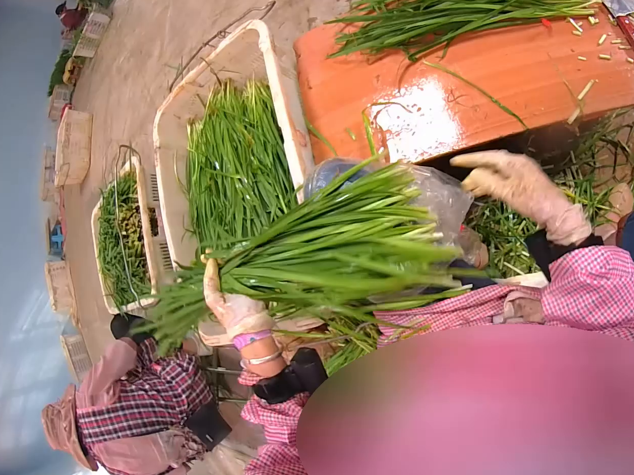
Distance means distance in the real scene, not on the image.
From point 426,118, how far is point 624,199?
1.738ft

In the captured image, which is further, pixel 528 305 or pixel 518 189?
pixel 528 305

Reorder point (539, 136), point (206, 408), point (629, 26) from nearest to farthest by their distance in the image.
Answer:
point (629, 26), point (539, 136), point (206, 408)

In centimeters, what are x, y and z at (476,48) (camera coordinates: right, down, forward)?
(26.1, -34.1, 42.9)

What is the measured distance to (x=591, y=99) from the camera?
0.326 m

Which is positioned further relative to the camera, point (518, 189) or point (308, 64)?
point (308, 64)

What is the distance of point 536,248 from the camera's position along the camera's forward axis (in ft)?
1.054

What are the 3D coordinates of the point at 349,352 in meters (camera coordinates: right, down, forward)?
(0.071, 0.281, 0.735)

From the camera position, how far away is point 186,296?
1.377ft

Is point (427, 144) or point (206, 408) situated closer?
point (427, 144)

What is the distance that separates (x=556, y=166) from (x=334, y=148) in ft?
1.671

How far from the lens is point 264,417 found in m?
0.329

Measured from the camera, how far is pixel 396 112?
1.692 feet

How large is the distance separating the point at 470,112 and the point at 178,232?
29.69 inches

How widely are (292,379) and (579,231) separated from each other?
38.5 cm

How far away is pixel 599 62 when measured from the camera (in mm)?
306

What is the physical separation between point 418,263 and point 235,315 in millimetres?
239

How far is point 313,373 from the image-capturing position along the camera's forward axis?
365 mm

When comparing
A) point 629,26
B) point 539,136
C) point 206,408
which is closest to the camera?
point 629,26

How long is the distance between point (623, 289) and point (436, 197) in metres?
0.316

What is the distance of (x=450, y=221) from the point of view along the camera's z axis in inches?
17.43

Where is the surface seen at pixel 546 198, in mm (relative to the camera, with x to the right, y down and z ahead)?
(253, -45, 282)

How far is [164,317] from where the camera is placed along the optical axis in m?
0.419
